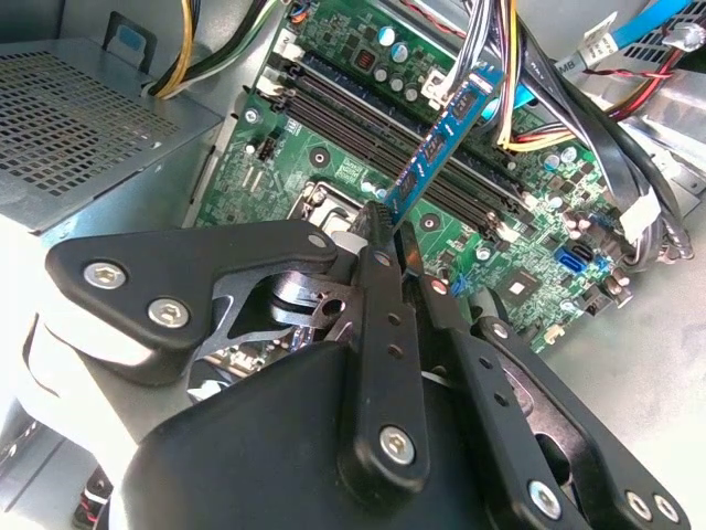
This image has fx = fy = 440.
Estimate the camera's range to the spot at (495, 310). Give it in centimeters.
22.9 cm.
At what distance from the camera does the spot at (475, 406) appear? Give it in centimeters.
8.3 cm.
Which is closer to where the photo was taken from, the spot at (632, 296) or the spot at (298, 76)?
The spot at (298, 76).
